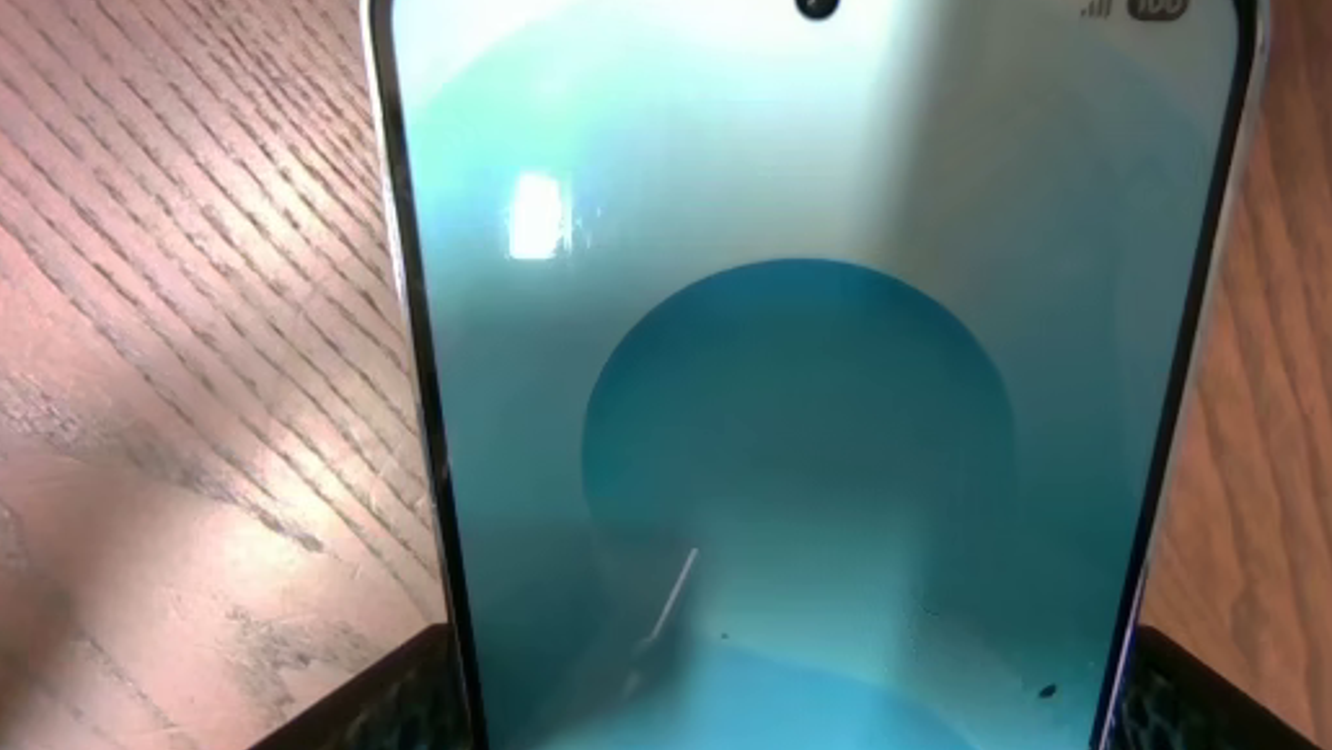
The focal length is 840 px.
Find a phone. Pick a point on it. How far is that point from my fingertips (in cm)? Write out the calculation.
Where the fingertips would meet: at (770, 682), depth ~ 9.5 cm
Phone: at (810, 164), depth ~ 6.8 cm
Forward = object depth - fingertip depth = 6.8 - 9.5 = -2.7 cm
Right of the fingertips ~ 0.4 cm
Down from the fingertips ~ -5.2 cm
Distance = sqrt(forward**2 + right**2 + down**2) = sqrt((-2.7)**2 + 0.4**2 + (-5.2)**2) = 5.9 cm
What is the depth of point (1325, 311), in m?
0.220
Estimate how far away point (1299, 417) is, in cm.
23.3
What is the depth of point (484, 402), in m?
0.076
